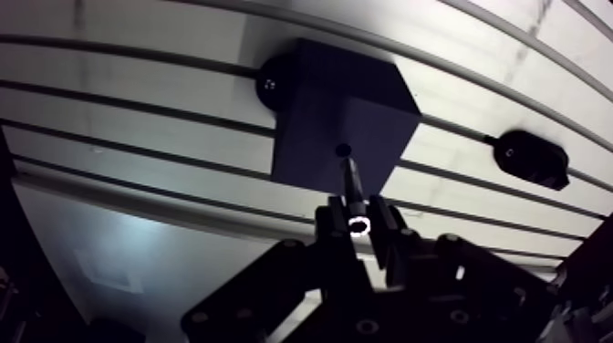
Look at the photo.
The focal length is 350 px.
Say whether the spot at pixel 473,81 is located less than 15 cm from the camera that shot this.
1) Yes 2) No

2

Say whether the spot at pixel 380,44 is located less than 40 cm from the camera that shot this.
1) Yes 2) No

1

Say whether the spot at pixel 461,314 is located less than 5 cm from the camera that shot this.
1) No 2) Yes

1

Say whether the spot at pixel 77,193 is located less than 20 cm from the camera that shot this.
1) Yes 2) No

2

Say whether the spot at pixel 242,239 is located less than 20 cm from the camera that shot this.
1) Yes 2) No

2

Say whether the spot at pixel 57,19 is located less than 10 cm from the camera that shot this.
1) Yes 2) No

2

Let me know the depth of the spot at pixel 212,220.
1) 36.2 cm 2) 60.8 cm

1

